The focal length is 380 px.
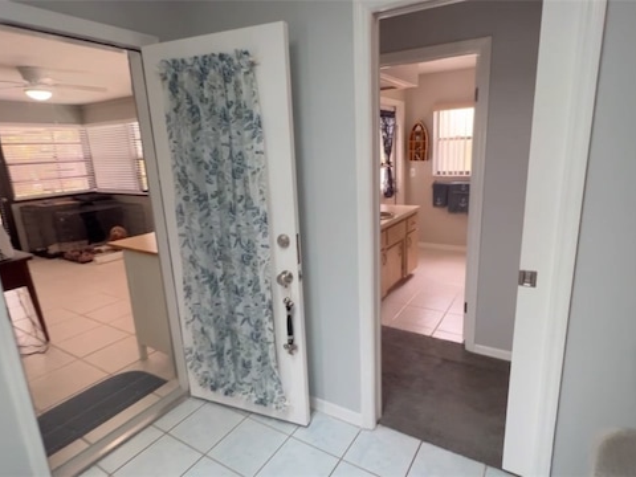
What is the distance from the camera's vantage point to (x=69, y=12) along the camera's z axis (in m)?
1.60

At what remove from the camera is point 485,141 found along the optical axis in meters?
2.32

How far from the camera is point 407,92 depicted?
5.08m

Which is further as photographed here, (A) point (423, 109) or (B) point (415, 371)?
(A) point (423, 109)

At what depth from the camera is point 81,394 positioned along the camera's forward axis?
245 cm

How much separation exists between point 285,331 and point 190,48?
141 centimetres

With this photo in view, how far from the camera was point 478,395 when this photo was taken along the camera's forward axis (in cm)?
221

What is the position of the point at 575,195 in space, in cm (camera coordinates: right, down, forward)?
(86, -14, 124)

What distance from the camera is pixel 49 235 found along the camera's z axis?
19.7 feet

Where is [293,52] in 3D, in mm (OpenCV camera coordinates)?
(-108, -836, 1717)

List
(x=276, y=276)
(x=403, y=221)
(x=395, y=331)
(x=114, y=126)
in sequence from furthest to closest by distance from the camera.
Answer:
1. (x=114, y=126)
2. (x=403, y=221)
3. (x=395, y=331)
4. (x=276, y=276)

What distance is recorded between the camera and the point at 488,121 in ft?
7.50

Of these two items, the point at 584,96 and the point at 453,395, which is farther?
the point at 453,395

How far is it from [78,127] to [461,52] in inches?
248

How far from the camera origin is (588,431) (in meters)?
1.42

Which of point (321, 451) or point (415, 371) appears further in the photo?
point (415, 371)

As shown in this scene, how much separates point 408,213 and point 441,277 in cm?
90

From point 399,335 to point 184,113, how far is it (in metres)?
2.18

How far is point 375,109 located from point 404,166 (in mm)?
3798

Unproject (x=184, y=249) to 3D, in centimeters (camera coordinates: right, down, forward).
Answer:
(-70, 6, 203)

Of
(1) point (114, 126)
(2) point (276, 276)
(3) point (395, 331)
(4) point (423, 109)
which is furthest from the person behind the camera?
(1) point (114, 126)

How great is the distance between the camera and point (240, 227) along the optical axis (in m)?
1.83

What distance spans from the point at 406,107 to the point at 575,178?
13.9 ft
